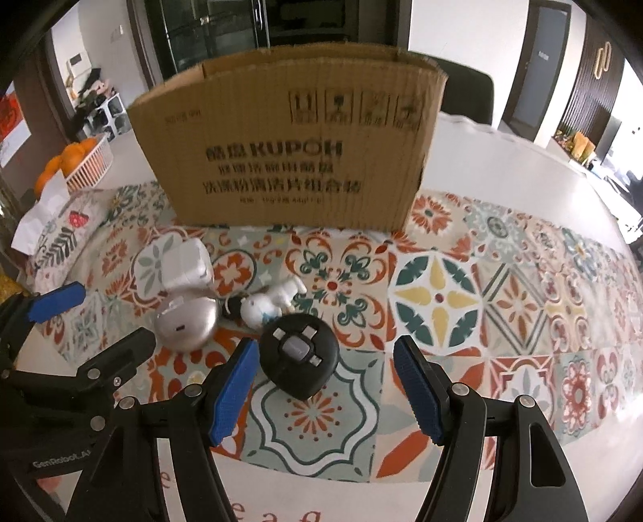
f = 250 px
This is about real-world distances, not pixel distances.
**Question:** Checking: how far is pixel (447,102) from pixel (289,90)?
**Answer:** Around 0.623 m.

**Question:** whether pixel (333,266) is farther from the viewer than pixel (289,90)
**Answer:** Yes.

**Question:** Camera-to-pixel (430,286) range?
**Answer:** Around 0.201 m.

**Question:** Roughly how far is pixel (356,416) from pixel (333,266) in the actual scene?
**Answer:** Around 0.123 m.

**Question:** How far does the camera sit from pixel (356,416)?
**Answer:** Around 0.152 m.

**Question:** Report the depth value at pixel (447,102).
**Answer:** Around 0.487 m.

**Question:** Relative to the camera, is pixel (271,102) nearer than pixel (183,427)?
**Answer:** No.

